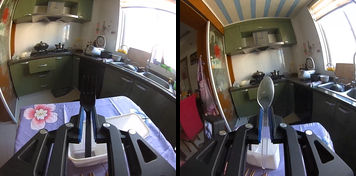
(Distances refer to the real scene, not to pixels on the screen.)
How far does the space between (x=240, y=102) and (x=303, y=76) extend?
1413mm

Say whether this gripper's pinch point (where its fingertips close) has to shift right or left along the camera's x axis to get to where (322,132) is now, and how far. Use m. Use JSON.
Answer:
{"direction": "right", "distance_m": 0.328}

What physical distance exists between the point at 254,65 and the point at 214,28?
1.441m

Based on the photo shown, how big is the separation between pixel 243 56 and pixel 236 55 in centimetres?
20.7

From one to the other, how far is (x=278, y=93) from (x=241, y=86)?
32.39 inches

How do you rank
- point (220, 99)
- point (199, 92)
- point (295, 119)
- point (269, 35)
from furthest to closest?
1. point (269, 35)
2. point (295, 119)
3. point (220, 99)
4. point (199, 92)

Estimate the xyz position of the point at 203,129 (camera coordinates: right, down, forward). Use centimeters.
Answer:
(-17.5, 11.3, 15.7)

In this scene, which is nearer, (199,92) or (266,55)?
(199,92)

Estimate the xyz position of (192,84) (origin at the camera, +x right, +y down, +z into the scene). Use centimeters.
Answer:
(-260.2, -15.0, 201.3)

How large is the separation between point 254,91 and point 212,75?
34.23 inches

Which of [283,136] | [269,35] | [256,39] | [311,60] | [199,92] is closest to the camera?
[283,136]

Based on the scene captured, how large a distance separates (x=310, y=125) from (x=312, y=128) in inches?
1.36

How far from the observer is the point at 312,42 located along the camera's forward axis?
136.0 centimetres

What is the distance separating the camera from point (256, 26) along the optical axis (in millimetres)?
1603

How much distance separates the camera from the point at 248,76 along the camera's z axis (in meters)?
2.224

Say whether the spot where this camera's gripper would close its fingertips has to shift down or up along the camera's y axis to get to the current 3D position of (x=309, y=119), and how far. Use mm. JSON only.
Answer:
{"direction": "down", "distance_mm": 433}

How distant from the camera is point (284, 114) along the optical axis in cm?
189.2

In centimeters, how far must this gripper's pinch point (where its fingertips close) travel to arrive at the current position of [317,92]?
90.4

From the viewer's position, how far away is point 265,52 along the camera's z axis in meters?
2.167

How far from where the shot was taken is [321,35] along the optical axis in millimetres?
1105

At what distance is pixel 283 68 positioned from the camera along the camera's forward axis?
2325mm

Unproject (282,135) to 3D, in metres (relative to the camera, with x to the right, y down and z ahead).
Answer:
(0.014, 0.045, 0.069)

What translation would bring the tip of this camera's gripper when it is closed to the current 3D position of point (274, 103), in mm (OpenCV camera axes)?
(159, 310, 1747)

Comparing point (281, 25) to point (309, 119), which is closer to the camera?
point (309, 119)

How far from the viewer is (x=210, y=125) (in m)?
0.141

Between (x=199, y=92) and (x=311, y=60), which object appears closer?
(x=199, y=92)

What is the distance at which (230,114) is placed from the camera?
1.502 meters
